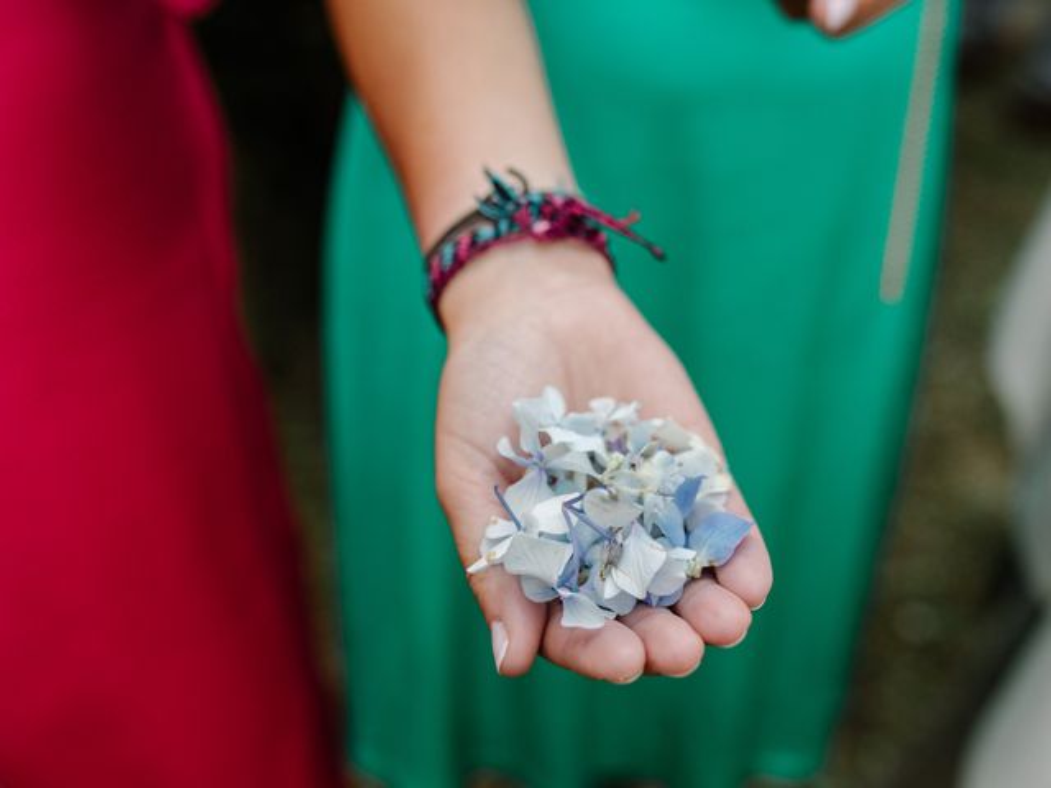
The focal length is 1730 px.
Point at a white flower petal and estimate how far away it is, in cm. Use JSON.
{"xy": [637, 562], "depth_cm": 49.8}
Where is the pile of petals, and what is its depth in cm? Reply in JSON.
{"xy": [610, 508], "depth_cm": 51.3}
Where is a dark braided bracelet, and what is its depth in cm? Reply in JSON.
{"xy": [519, 227], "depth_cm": 55.4}
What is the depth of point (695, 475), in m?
0.512
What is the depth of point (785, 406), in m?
0.701
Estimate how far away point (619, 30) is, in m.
0.632
